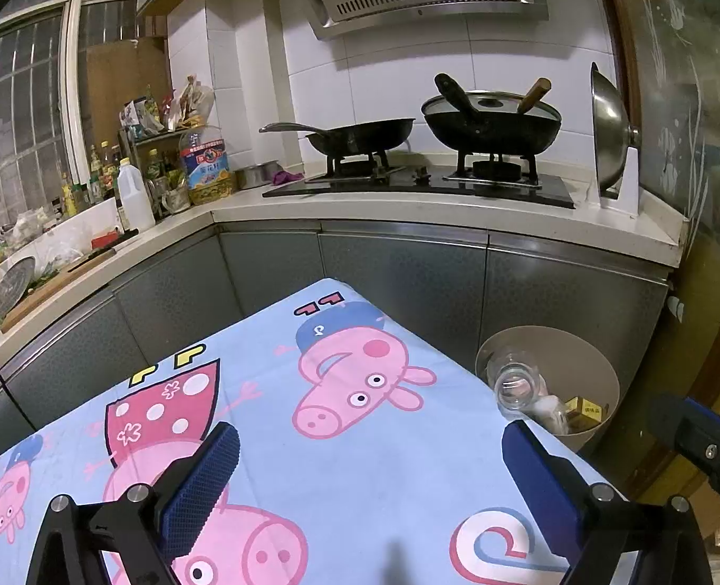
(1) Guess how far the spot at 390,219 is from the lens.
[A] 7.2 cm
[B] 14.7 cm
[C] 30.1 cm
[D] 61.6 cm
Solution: [D]
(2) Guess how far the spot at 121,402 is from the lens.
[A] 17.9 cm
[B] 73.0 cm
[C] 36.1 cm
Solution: [C]
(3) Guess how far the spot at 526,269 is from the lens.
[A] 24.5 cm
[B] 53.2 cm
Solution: [B]
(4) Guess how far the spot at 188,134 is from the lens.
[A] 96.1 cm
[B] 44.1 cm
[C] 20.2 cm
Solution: [A]
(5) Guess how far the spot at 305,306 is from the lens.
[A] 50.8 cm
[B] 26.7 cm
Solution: [A]
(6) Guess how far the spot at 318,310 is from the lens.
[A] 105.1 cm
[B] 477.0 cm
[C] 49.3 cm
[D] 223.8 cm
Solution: [C]
